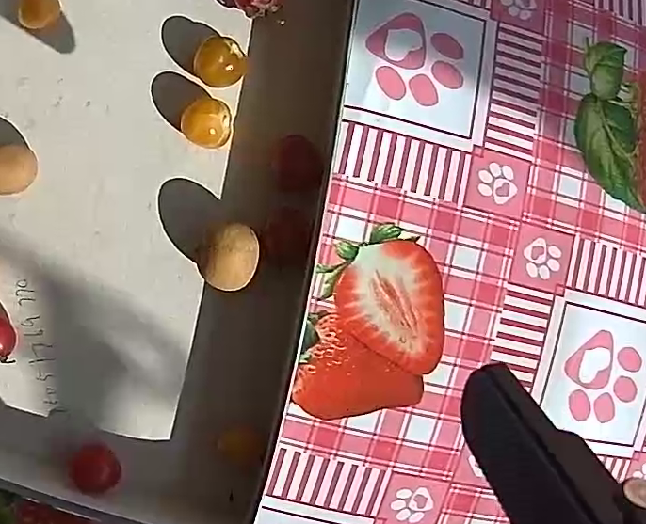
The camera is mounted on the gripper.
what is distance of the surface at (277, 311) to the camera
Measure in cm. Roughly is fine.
24 centimetres

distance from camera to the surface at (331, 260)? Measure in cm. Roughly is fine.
25 centimetres

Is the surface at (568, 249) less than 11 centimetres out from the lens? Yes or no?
no

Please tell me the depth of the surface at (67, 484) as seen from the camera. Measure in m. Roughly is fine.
0.23 metres

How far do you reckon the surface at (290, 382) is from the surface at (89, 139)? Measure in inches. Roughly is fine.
5 inches

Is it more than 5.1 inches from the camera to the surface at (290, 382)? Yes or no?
yes

